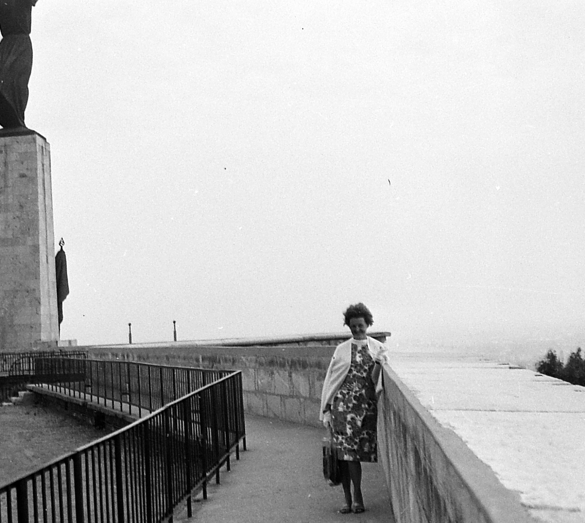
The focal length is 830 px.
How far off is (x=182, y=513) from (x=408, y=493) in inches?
124

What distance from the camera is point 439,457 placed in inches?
114

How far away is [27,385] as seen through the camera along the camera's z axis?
23.8m

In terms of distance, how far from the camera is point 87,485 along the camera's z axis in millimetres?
4719

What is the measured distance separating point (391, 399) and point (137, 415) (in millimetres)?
8653

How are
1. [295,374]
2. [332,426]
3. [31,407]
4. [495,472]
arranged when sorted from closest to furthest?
[495,472] → [332,426] → [295,374] → [31,407]

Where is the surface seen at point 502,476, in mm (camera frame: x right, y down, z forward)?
(629, 644, 2461)

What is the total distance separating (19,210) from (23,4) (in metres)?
8.33

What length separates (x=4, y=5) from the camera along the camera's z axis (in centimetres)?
3253

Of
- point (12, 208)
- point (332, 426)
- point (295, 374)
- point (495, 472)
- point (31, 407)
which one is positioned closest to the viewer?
point (495, 472)

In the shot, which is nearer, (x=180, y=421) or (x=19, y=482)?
(x=19, y=482)

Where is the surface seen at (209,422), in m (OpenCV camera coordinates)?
(-0.81, 1.57, 8.16)

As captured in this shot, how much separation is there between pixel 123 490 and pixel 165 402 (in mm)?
5653

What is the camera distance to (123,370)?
1577cm

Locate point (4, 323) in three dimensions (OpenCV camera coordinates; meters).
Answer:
(-10.47, 2.25, 30.58)

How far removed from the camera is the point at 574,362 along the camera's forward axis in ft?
81.6

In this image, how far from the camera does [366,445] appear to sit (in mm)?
6344

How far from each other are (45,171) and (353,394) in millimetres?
28166

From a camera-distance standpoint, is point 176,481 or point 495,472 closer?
point 495,472

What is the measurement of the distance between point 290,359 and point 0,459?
6.13 metres

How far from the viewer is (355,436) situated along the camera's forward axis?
6.33m

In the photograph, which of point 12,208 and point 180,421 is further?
point 12,208

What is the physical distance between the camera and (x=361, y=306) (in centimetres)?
655
